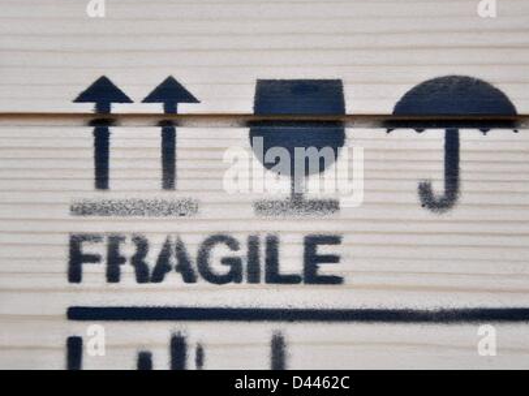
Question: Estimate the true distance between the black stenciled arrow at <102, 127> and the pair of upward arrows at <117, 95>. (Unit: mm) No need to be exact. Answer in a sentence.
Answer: distance from the black stenciled arrow at <102, 127> to the pair of upward arrows at <117, 95> is roughly 21 millimeters

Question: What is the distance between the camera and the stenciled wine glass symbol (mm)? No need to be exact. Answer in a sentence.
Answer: The distance between the lens and the stenciled wine glass symbol is 627 millimeters.

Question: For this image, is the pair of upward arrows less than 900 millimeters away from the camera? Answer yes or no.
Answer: yes

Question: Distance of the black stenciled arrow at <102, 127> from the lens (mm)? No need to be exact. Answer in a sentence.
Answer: Measured from the camera, the black stenciled arrow at <102, 127> is 629 millimeters away.

